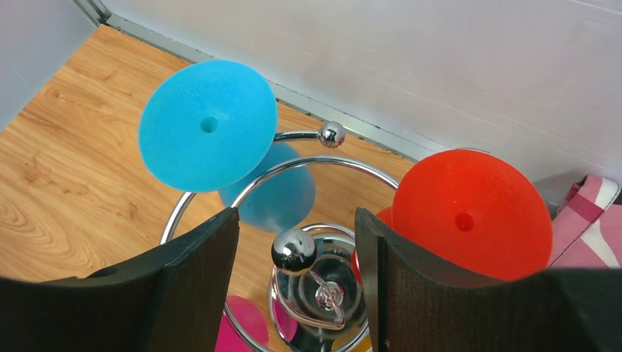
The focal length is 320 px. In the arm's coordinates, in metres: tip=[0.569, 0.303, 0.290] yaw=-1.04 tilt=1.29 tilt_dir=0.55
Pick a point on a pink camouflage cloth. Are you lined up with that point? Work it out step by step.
Pink camouflage cloth: at (588, 219)
Spot straight below the gripper: (320, 275)
Error right in the image: about 0.262 m
Error up in the image: about 0.040 m
Image right, in the arm's axes = (cos(yaw), sin(yaw)) = (cos(-1.04), sin(-1.04)) = (0.506, -0.862)
Image up, in the arm's axes = (-sin(yaw), cos(yaw)) = (0.862, 0.506)
Move = error right * image right + error up * image up = 0.262 * (0.506, -0.862) + 0.040 * (0.862, 0.506) = (0.167, -0.206) m
Goal = tip + move = (0.569, 0.303) + (0.167, -0.206) = (0.736, 0.097) m
Distance to move = sqrt(0.167^2 + (-0.206)^2) = 0.265 m
Lined up (within 0.02 m)? 0.265 >= 0.02, so no
